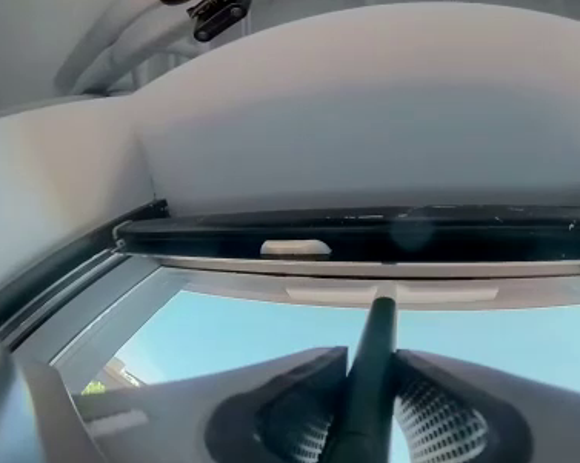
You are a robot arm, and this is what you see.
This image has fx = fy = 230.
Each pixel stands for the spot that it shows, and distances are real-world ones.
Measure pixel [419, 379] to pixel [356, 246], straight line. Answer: 0.143 metres
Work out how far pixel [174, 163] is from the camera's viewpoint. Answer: 0.478 metres
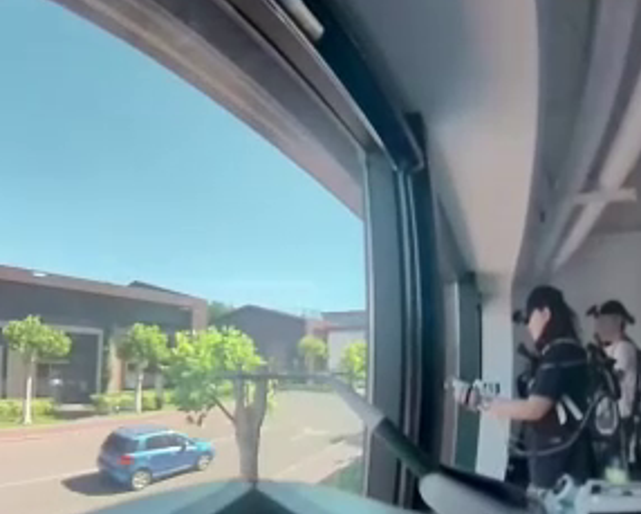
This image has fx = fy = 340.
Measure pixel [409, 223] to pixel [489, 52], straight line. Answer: 0.326 metres
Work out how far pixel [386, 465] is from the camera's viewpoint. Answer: 0.548 metres
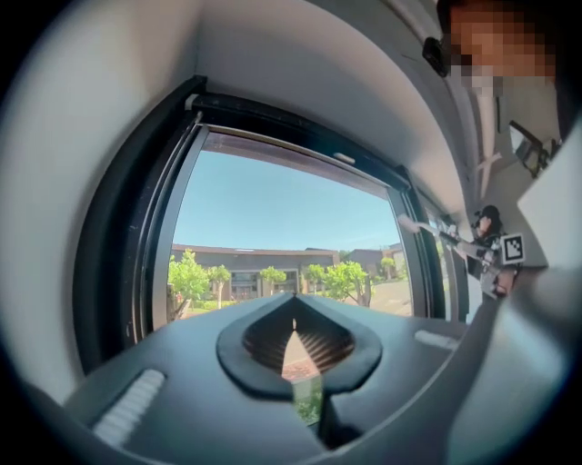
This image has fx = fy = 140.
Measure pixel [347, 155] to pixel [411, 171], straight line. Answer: 0.510 metres
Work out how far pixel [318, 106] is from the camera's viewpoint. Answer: 0.313 metres
